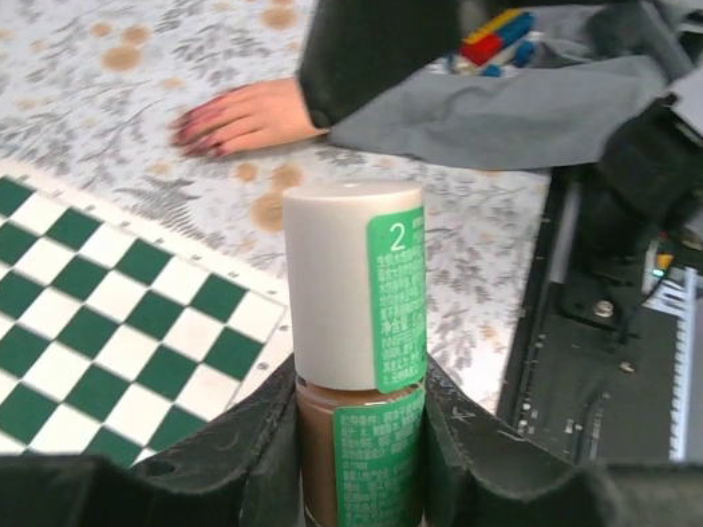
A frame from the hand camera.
### Pixel (23, 249) or pixel (109, 419), which one's closer? Use a full sentence.
Of pixel (109, 419) and pixel (23, 249), nearest the camera position is pixel (109, 419).

### Pixel (99, 325) or pixel (89, 191), which one's closer? Use a full sentence.
Of pixel (89, 191) and pixel (99, 325), nearest the camera position is pixel (99, 325).

### what depth is pixel (470, 319) at
Answer in inches. Use a full sentence.
From the look of it, pixel (470, 319) is 19.2 inches from the camera.

### i need the depth for pixel (579, 372)
Answer in inches. Use a full sentence.
From the look of it, pixel (579, 372) is 18.2 inches from the camera.

### How far is pixel (624, 427) from where the picture was taken in inches? Use a full sentence.
The distance between the camera and pixel (624, 427) comes out to 17.3 inches.

### Estimate the true distance between pixel (470, 319) and pixel (109, 419). Answer in inches. Use a full sentence.
Taking depth into account, pixel (470, 319) and pixel (109, 419) are 11.7 inches apart.

